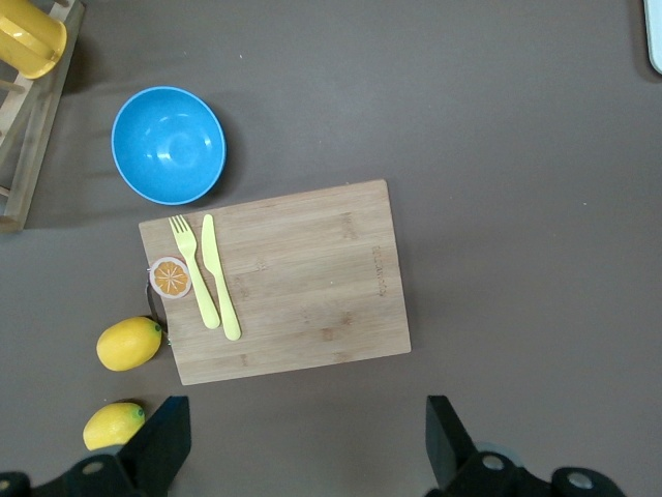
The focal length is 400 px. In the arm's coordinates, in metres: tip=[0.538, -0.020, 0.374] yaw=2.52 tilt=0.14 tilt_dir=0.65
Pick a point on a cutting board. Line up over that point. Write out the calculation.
Cutting board: at (308, 258)
Going straight down, the gripper lands at: (338, 237)
Gap right in the picture: about -0.039 m
Gap up in the picture: about -0.027 m
Picture right, in the arm's axes = (cos(yaw), sin(yaw)) = (cos(2.52), sin(2.52)) = (-0.813, 0.582)
Picture up, in the arm's axes = (-sin(yaw), cos(yaw)) = (-0.582, -0.813)
Move = gap right * picture right + gap up * picture up = -0.039 * (-0.813, 0.582) + (-0.027) * (-0.582, -0.813) = (0.047, -0.001) m
Goal = tip + move = (0.538, -0.020) + (0.047, -0.001) = (0.585, -0.021) m
Distance to move = sqrt(0.047^2 + (-0.001)^2) = 0.047 m
Already lined up (within 0.02 m)? 0.047 >= 0.02, so no
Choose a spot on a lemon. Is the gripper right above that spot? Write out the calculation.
Lemon: at (129, 342)
Going straight down, the gripper lands at: (338, 237)
Gap right in the picture: about -0.272 m
Gap up in the picture: about -0.126 m
Picture right, in the arm's axes = (cos(yaw), sin(yaw)) = (cos(2.52), sin(2.52)) = (-0.813, 0.582)
Picture up, in the arm's axes = (-sin(yaw), cos(yaw)) = (-0.582, -0.813)
Move = gap right * picture right + gap up * picture up = -0.272 * (-0.813, 0.582) + (-0.126) * (-0.582, -0.813) = (0.294, -0.056) m
Goal = tip + move = (0.538, -0.020) + (0.294, -0.056) = (0.832, -0.076) m
Distance to move = sqrt(0.294^2 + (-0.056)^2) = 0.299 m
Lined up (within 0.02 m)? 0.299 >= 0.02, so no
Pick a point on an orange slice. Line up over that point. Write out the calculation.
Orange slice: at (169, 273)
Going straight down, the gripper lands at: (338, 237)
Gap right in the picture: about -0.227 m
Gap up in the picture: about -0.044 m
Picture right, in the arm's axes = (cos(yaw), sin(yaw)) = (cos(2.52), sin(2.52)) = (-0.813, 0.582)
Picture up, in the arm's axes = (-sin(yaw), cos(yaw)) = (-0.582, -0.813)
Move = gap right * picture right + gap up * picture up = -0.227 * (-0.813, 0.582) + (-0.044) * (-0.582, -0.813) = (0.210, -0.096) m
Goal = tip + move = (0.538, -0.020) + (0.210, -0.096) = (0.748, -0.116) m
Distance to move = sqrt(0.210^2 + (-0.096)^2) = 0.231 m
Already lined up (within 0.02 m)? 0.231 >= 0.02, so no
